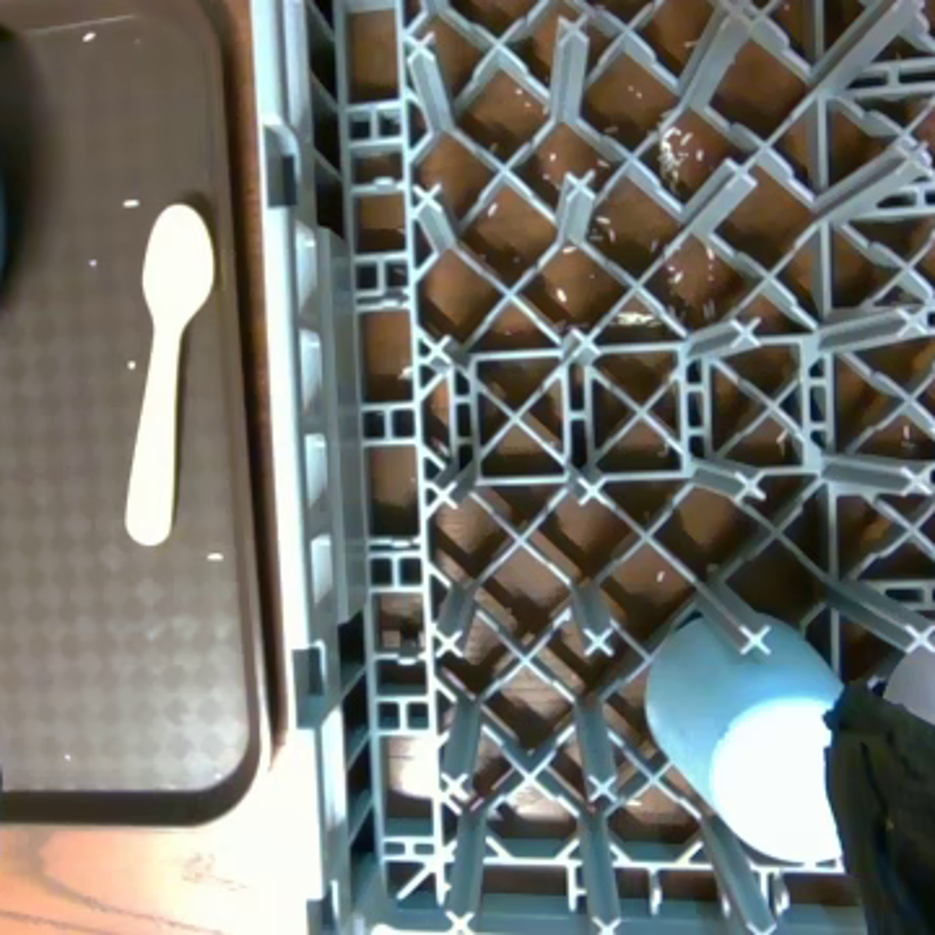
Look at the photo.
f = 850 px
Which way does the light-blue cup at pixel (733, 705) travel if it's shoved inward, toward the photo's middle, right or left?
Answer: left
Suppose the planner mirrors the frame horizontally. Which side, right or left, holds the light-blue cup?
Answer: left
